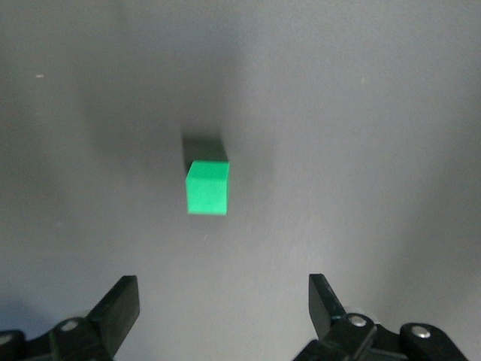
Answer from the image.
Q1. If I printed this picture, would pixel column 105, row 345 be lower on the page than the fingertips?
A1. Yes.

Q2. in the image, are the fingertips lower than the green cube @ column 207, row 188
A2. Yes.

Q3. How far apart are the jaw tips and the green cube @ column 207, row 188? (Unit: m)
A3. 0.104 m.

